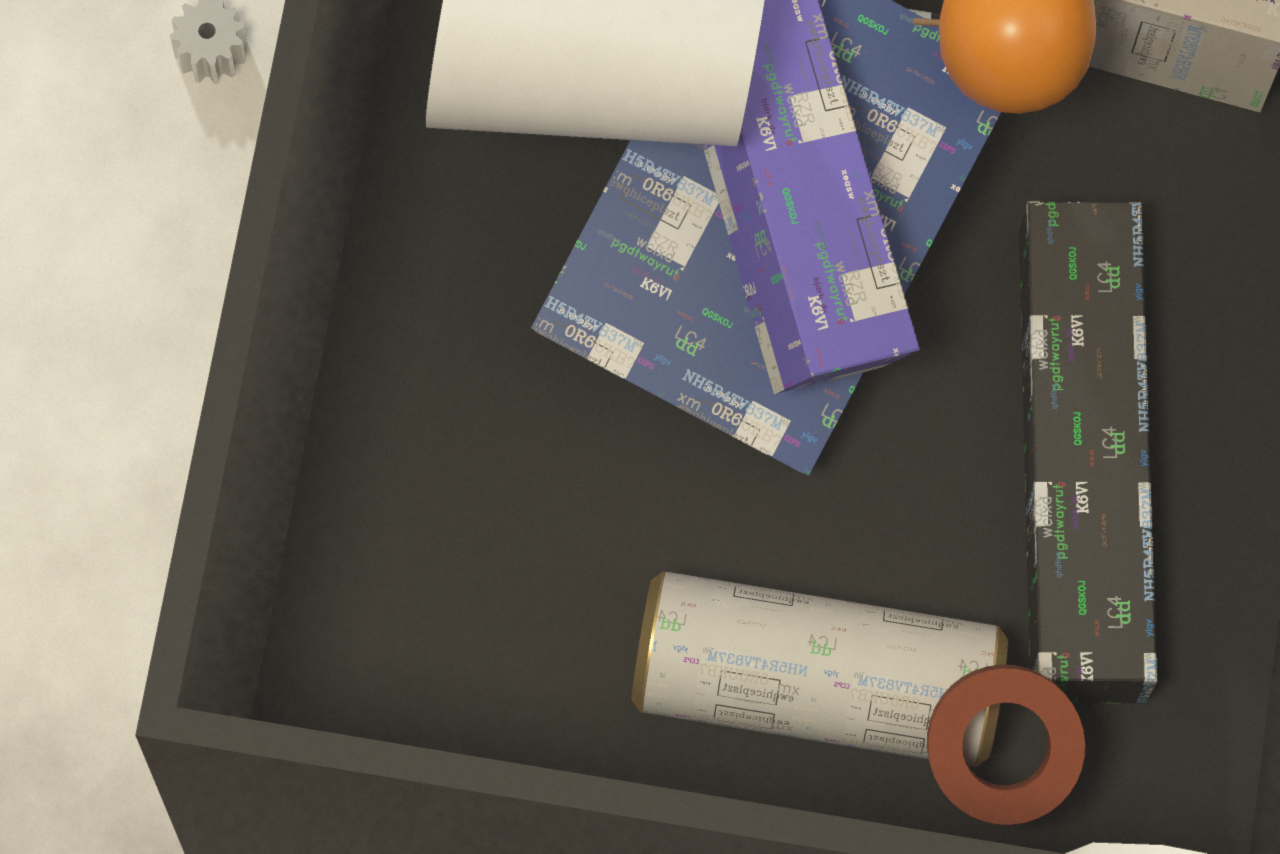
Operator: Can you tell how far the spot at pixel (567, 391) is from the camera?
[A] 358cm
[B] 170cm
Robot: B
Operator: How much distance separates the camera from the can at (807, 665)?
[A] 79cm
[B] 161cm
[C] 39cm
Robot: B
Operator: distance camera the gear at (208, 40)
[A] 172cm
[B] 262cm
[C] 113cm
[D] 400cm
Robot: A
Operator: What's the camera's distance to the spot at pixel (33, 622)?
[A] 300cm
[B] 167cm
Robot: B
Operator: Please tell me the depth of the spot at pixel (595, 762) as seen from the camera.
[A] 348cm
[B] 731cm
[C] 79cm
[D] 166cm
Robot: D
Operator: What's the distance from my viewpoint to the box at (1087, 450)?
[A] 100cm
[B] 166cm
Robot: B
